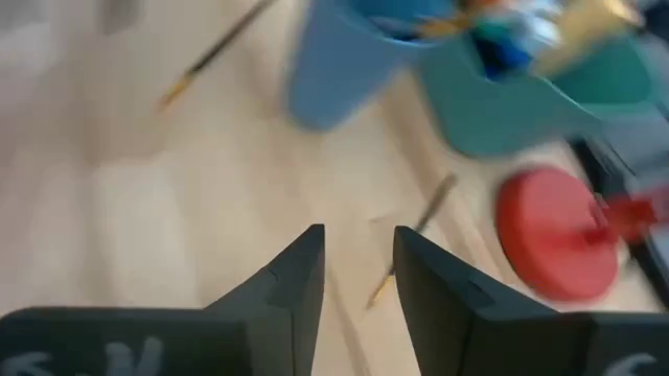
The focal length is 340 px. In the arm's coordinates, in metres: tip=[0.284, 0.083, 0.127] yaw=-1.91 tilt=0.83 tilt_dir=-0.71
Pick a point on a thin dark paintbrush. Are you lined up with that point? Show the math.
Thin dark paintbrush: at (446, 184)
Where the gripper would land if lowered straight down: (270, 291)
Offset right in the picture ≈ 0.166 m
Offset up in the picture ≈ 0.107 m
Picture right, in the arm's axes = (cos(yaw), sin(yaw)) = (cos(-1.91), sin(-1.91)) = (-0.333, -0.943)
Picture up, in the arm's axes = (-sin(yaw), cos(yaw)) = (0.943, -0.333)
Move = offset right * picture right + offset up * picture up = 0.166 * (-0.333, -0.943) + 0.107 * (0.943, -0.333) = (0.046, -0.192) m
New position = tip + move = (0.284, 0.083) + (0.046, -0.192) = (0.330, -0.109) m
Distance to move = sqrt(0.046^2 + (-0.192)^2) = 0.197 m
Lined up (within 0.02 m)? 0.197 >= 0.02, so no
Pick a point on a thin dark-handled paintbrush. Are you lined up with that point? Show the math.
Thin dark-handled paintbrush: at (228, 38)
Where the gripper would land if lowered straight down: (270, 291)
Offset right in the picture ≈ -0.053 m
Offset up in the picture ≈ 0.207 m
Picture right, in the arm's axes = (cos(yaw), sin(yaw)) = (cos(-1.91), sin(-1.91)) = (-0.333, -0.943)
Picture up, in the arm's axes = (-sin(yaw), cos(yaw)) = (0.943, -0.333)
Move = offset right * picture right + offset up * picture up = -0.053 * (-0.333, -0.943) + 0.207 * (0.943, -0.333) = (0.213, -0.019) m
New position = tip + move = (0.284, 0.083) + (0.213, -0.019) = (0.497, 0.064) m
Distance to move = sqrt(0.213^2 + (-0.019)^2) = 0.214 m
Lined up (within 0.02 m)? 0.214 >= 0.02, so no
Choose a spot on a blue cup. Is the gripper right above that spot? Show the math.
Blue cup: at (347, 59)
Where the gripper would land if lowered straight down: (270, 291)
Offset right in the picture ≈ 0.015 m
Offset up in the picture ≈ 0.123 m
Picture right, in the arm's axes = (cos(yaw), sin(yaw)) = (cos(-1.91), sin(-1.91)) = (-0.333, -0.943)
Picture up, in the arm's axes = (-sin(yaw), cos(yaw)) = (0.943, -0.333)
Move = offset right * picture right + offset up * picture up = 0.015 * (-0.333, -0.943) + 0.123 * (0.943, -0.333) = (0.111, -0.055) m
New position = tip + move = (0.284, 0.083) + (0.111, -0.055) = (0.395, 0.028) m
Distance to move = sqrt(0.111^2 + (-0.055)^2) = 0.124 m
Lined up (within 0.02 m)? 0.124 >= 0.02, so no
